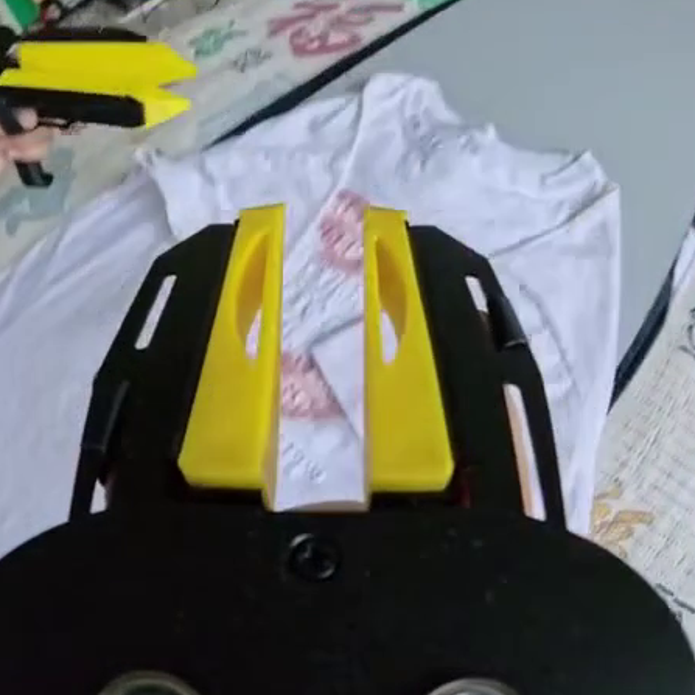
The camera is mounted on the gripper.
| the point at (636, 87) distance from viewpoint (centimetres) | 63.5 |
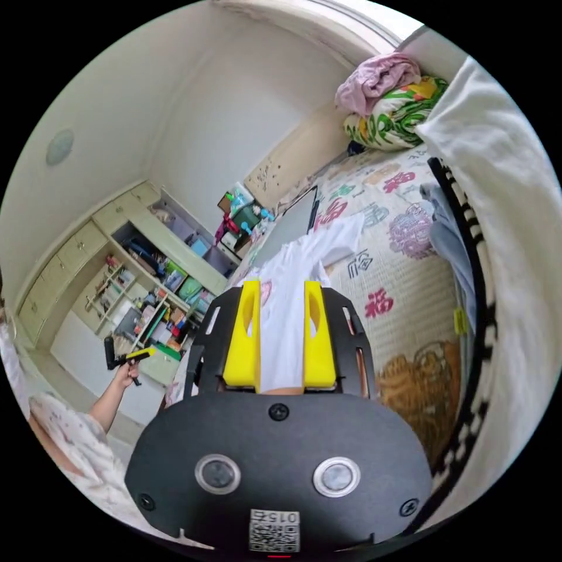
| the point at (285, 151) distance from viewpoint (centimetres) | 220.4 |
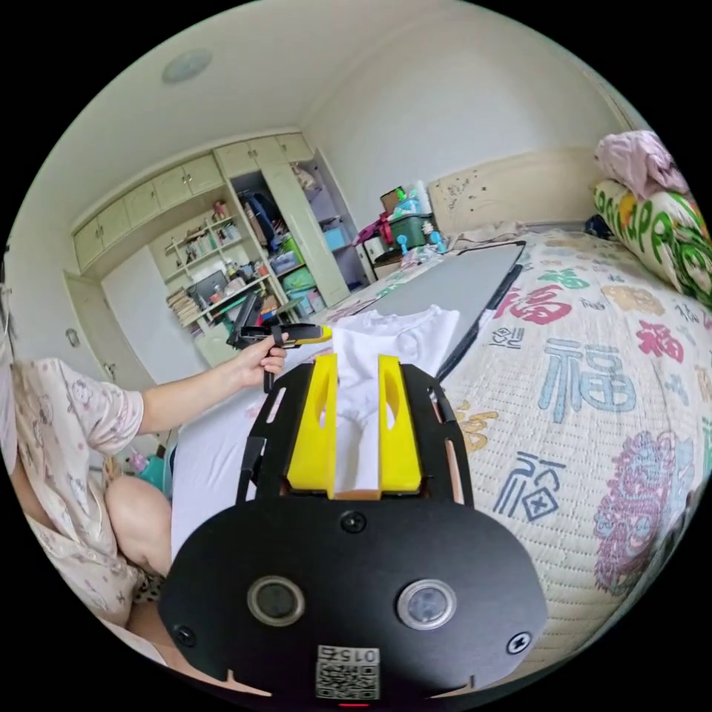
| the point at (186, 261) distance from viewpoint (centimetres) | 292.9 |
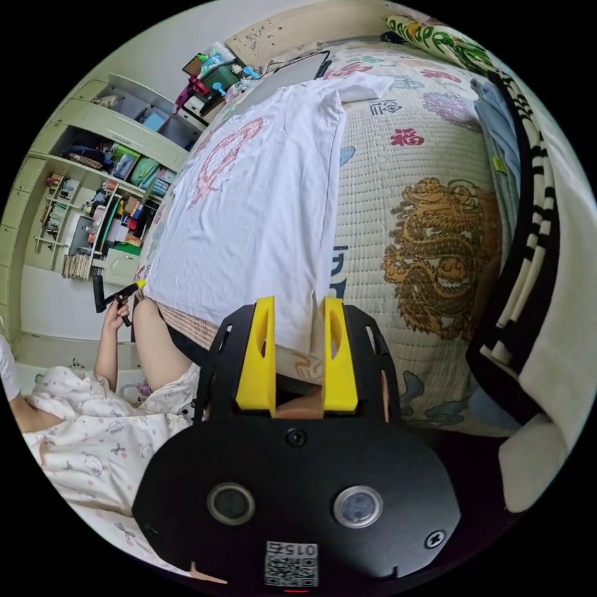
| the point at (258, 288) distance from viewpoint (centimetres) | 32.8 |
